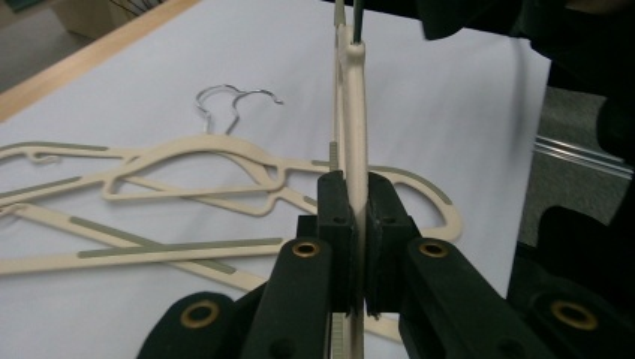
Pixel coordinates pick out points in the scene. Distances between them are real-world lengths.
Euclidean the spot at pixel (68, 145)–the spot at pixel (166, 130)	9 centimeters
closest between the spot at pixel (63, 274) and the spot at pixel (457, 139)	The spot at pixel (63, 274)
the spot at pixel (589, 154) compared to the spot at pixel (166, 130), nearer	The spot at pixel (166, 130)
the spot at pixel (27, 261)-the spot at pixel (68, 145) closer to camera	The spot at pixel (27, 261)
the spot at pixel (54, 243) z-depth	25 centimeters
